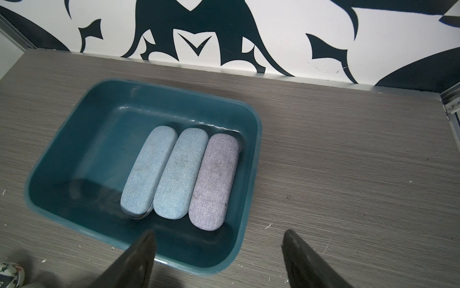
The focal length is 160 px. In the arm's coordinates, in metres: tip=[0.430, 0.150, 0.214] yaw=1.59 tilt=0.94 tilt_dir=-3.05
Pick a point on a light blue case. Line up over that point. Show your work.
Light blue case: at (176, 185)
Where the gripper would land: (231, 235)
Gap right in the image ≈ -0.088 m
Gap up in the image ≈ 0.067 m
Image right, in the arm's axes = (cos(yaw), sin(yaw)) = (cos(1.59), sin(1.59)) = (-0.019, 1.000)
Image up, in the arm's axes = (-sin(yaw), cos(yaw)) = (-1.000, -0.019)
Move = gap right * image right + gap up * image up = -0.088 * (-0.019, 1.000) + 0.067 * (-1.000, -0.019) = (-0.065, -0.089) m
Goal = tip + move = (0.430, 0.150) + (-0.065, -0.089) = (0.365, 0.061) m
Length of the move = sqrt((-0.065)^2 + (-0.089)^2) = 0.110 m
Lined up to begin with (within 0.02 m)? 0.110 >= 0.02, so no
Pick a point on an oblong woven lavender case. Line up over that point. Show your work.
Oblong woven lavender case: at (216, 174)
Where the gripper would land: (231, 235)
Gap right in the image ≈ -0.023 m
Gap up in the image ≈ 0.082 m
Image right, in the arm's axes = (cos(yaw), sin(yaw)) = (cos(1.59), sin(1.59)) = (-0.019, 1.000)
Image up, in the arm's axes = (-sin(yaw), cos(yaw)) = (-1.000, -0.019)
Move = gap right * image right + gap up * image up = -0.023 * (-0.019, 1.000) + 0.082 * (-1.000, -0.019) = (-0.082, -0.025) m
Goal = tip + move = (0.430, 0.150) + (-0.082, -0.025) = (0.348, 0.125) m
Length of the move = sqrt((-0.082)^2 + (-0.025)^2) = 0.086 m
Lined up to begin with (within 0.02 m)? 0.086 >= 0.02, so no
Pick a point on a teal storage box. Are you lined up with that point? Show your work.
Teal storage box: at (79, 175)
Where the gripper would land: (231, 235)
Gap right in the image ≈ -0.293 m
Gap up in the image ≈ 0.094 m
Image right, in the arm's axes = (cos(yaw), sin(yaw)) = (cos(1.59), sin(1.59)) = (-0.019, 1.000)
Image up, in the arm's axes = (-sin(yaw), cos(yaw)) = (-1.000, -0.019)
Move = gap right * image right + gap up * image up = -0.293 * (-0.019, 1.000) + 0.094 * (-1.000, -0.019) = (-0.088, -0.295) m
Goal = tip + move = (0.430, 0.150) + (-0.088, -0.295) = (0.342, -0.145) m
Length of the move = sqrt((-0.088)^2 + (-0.295)^2) = 0.308 m
Lined up (within 0.02 m)? 0.308 >= 0.02, so no
